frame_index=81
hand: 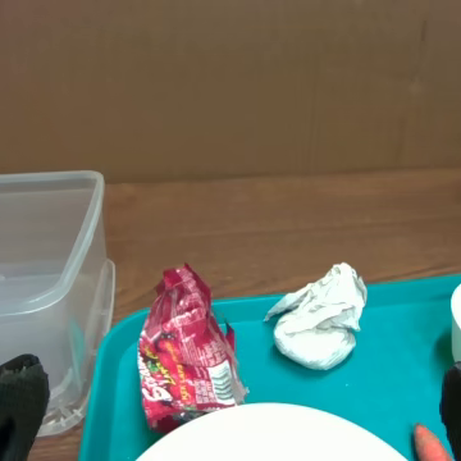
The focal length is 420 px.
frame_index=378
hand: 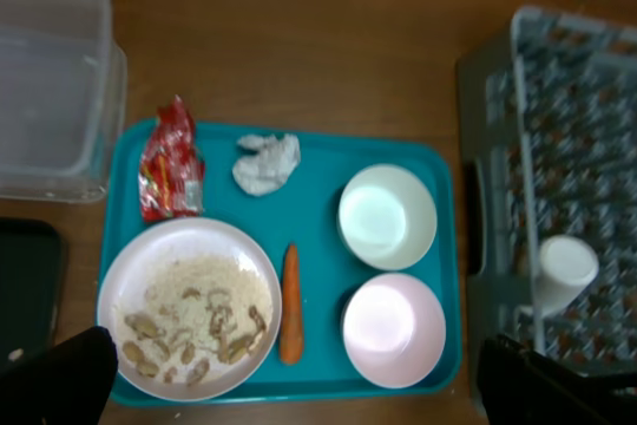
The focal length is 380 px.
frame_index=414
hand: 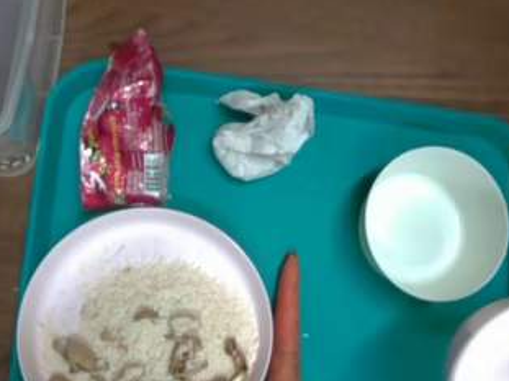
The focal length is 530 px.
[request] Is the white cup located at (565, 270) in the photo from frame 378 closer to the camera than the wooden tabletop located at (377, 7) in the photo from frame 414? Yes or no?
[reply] Yes
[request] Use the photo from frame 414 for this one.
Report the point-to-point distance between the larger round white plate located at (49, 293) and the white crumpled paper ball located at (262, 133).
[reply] 19.6 cm
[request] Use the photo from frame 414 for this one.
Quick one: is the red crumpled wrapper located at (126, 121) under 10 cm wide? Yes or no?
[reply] Yes
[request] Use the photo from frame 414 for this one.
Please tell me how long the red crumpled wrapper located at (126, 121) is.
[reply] 11.7 cm
